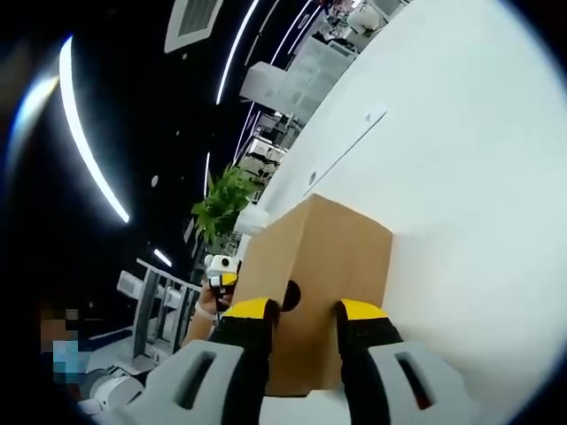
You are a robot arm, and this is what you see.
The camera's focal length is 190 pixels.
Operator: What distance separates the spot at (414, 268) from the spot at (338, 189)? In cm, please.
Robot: About 22 cm.
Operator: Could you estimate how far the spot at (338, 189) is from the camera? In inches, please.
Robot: About 13 in.
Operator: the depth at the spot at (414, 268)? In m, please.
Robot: About 0.14 m.
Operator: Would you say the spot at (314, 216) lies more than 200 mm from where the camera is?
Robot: No.
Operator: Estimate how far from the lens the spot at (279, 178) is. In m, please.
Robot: About 1.06 m.
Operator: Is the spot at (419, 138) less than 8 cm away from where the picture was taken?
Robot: No.
